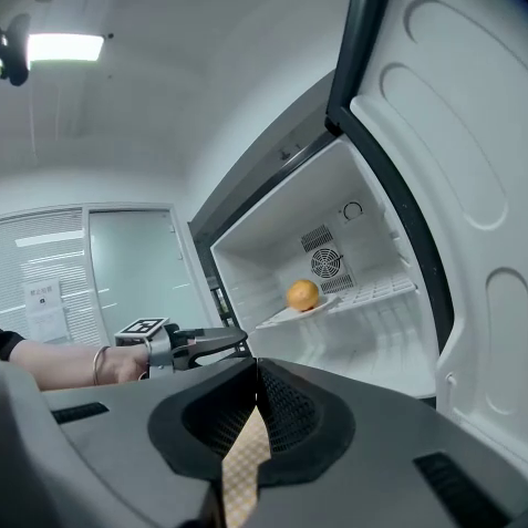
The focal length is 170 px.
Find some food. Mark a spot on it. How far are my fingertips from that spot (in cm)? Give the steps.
Where the fingertips would meet: at (246, 357), depth ≈ 10.7 cm
Food: at (303, 294), depth ≈ 33.6 cm
Ahead = object depth - fingertip depth = 33.6 - 10.7 = 22.9 cm
Right of the fingertips ≈ 10.5 cm
Down from the fingertips ≈ -2.0 cm
Total distance = √(ahead² + right² + down²) = √(22.9² + 10.5² + (-2.0)²) = 25.3 cm
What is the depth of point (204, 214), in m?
1.877
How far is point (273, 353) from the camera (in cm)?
45.4
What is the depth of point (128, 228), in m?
1.444
